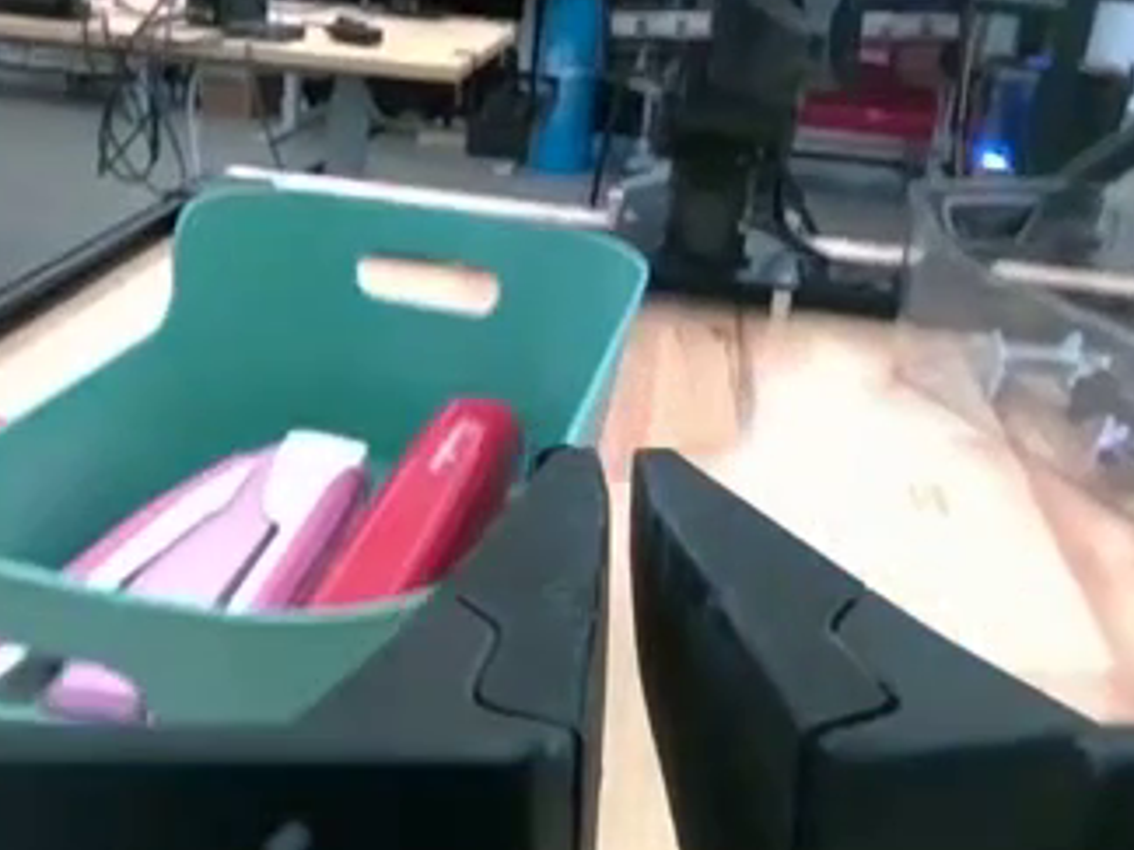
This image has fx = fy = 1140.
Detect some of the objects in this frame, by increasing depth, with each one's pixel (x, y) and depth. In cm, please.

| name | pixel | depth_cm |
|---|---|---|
| red stapler | [446, 487] | 36.4 |
| pink and white stapler | [260, 550] | 36.7 |

